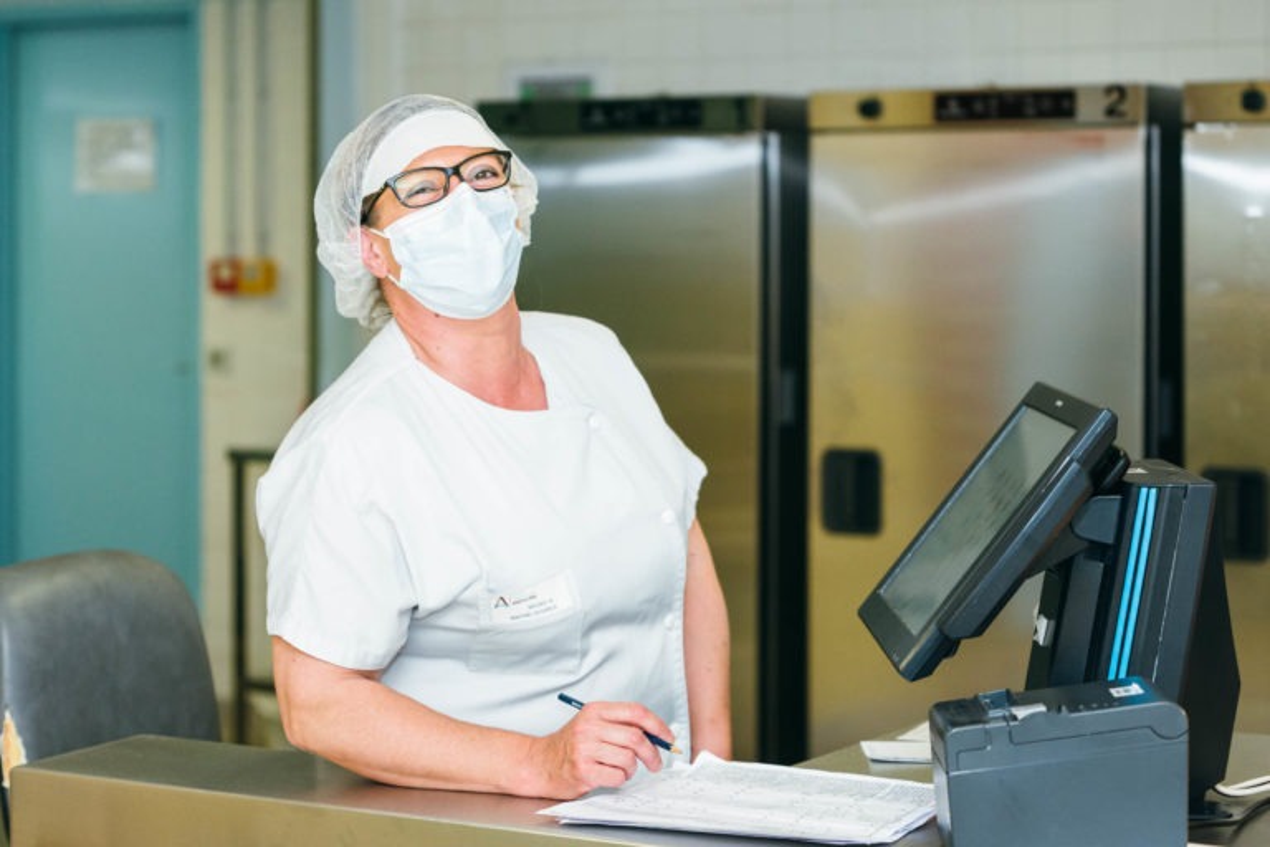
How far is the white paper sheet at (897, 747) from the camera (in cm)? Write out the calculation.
Opposite edges: (861, 752), (930, 730)
Real span ≈ 8.3 cm
Span in the image = √((930 - 861)² + (752 - 730)²) = 72 px
Focal length ≈ 1650 px
Distance = focal length · real span / span in the image = 1650 · 8.3 / 72 = 190.2 cm
